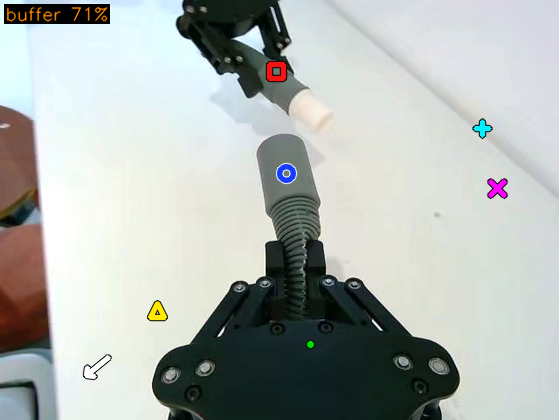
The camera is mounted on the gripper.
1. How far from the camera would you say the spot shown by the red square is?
25 centimeters
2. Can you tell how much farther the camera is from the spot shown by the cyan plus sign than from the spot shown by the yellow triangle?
22 centimeters
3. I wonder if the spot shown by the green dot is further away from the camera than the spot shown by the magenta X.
no
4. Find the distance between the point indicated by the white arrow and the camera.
20 centimeters
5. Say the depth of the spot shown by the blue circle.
18 centimeters
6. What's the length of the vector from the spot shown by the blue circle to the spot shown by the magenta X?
30 centimeters
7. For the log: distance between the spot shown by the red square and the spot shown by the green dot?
20 centimeters
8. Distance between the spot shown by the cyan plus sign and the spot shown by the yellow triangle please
45 centimeters
